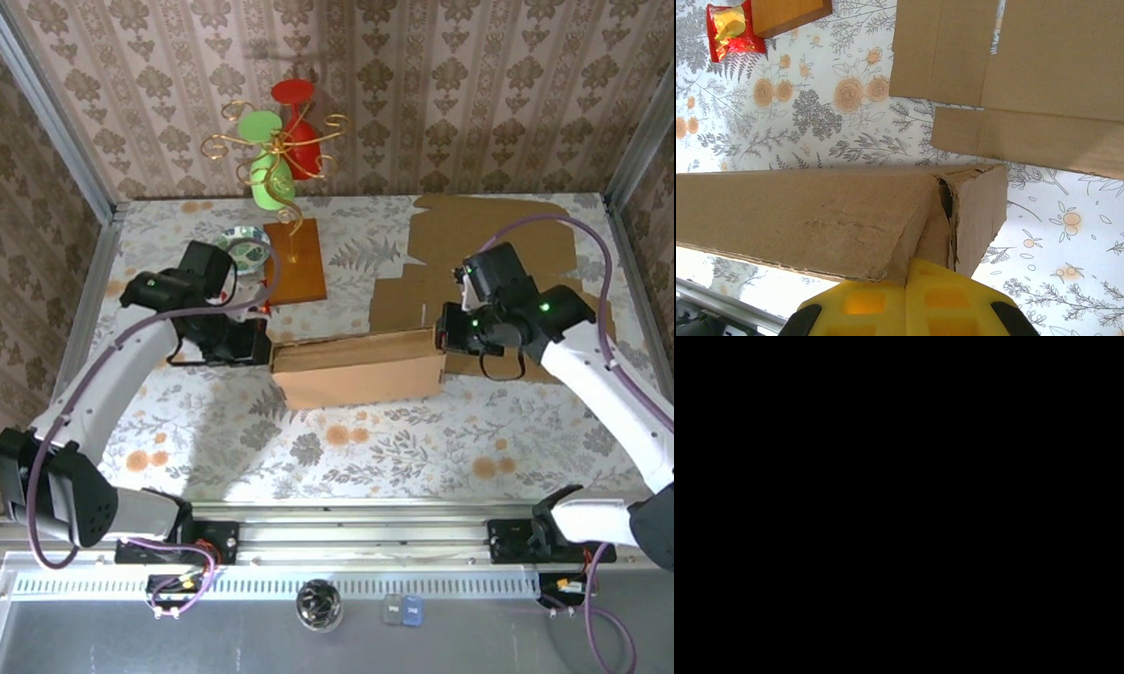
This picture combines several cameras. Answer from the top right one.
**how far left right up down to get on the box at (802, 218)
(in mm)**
left by 37 mm / up by 13 mm

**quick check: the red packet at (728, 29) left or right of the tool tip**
left

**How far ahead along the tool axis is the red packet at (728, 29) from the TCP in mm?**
approx. 360 mm

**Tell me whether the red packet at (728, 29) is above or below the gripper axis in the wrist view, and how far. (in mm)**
up by 88 mm

